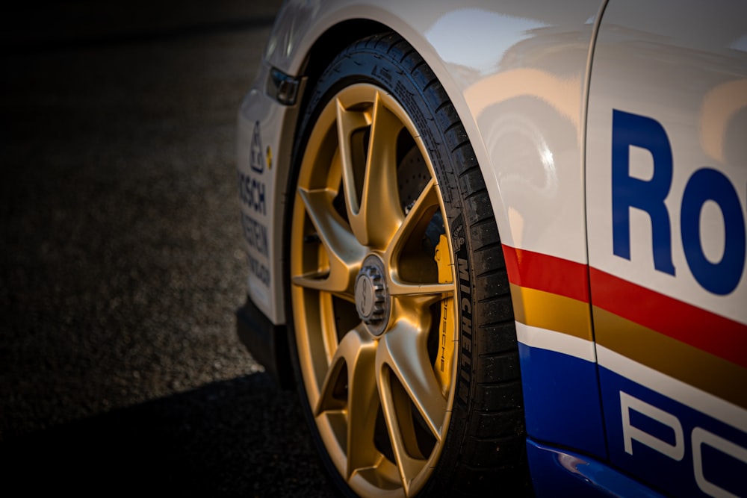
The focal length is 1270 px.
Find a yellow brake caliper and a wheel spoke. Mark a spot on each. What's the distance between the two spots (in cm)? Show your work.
Yellow brake caliper: pixel (445, 319), depth ≈ 156.5 cm
Wheel spoke: pixel (379, 183), depth ≈ 164.0 cm
Gap across the image ≈ 19.0 cm
Depth gap = 164.0 − 156.5 = 7.5 cm
Total distance = √(gap across the image² + depth gap²) = √(19.0² + 7.5²) = 20.4 cm
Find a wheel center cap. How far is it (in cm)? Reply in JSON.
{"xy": [372, 296], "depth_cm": 161.3}
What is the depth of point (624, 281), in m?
1.28
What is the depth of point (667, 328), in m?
1.25
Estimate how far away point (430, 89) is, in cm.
148.1
